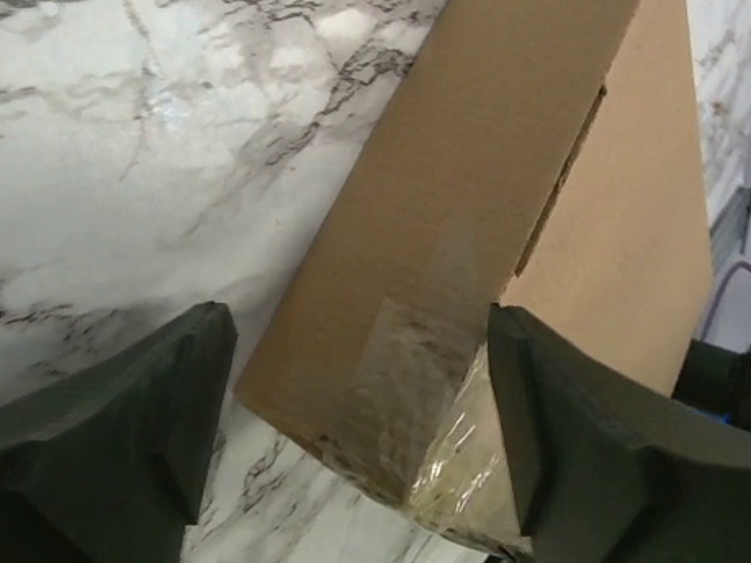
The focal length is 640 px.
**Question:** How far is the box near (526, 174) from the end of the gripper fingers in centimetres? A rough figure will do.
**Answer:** 6

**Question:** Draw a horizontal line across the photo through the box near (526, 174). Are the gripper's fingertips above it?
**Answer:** no

